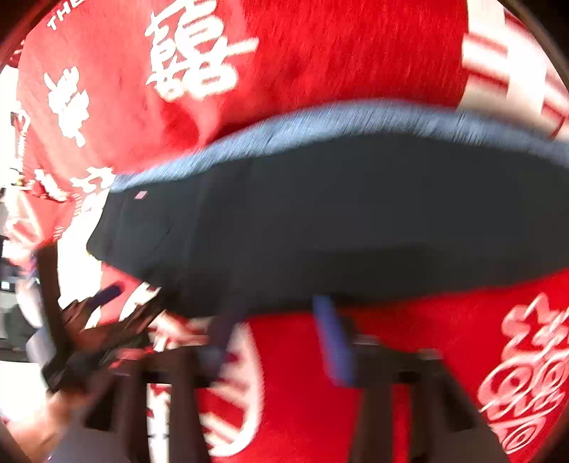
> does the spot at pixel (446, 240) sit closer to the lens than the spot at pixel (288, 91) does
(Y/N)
Y
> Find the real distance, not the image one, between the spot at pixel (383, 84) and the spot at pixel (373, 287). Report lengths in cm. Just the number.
19.3
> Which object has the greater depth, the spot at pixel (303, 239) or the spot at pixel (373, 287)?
spot at pixel (303, 239)
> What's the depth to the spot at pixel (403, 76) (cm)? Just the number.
14.1
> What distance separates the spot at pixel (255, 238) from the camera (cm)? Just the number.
19.5
